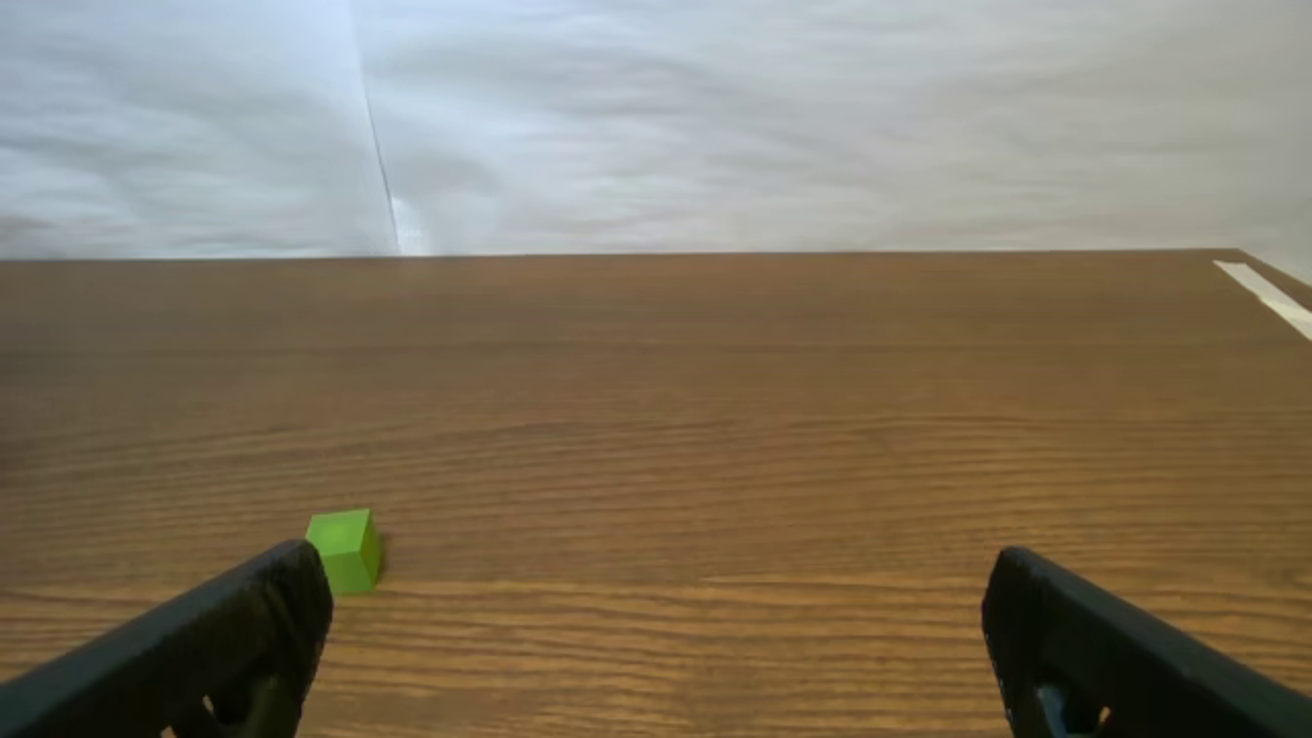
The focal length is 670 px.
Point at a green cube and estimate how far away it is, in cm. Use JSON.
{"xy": [345, 552], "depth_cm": 29.2}
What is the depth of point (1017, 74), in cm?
54.1
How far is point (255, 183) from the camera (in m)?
0.591
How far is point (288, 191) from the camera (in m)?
0.595
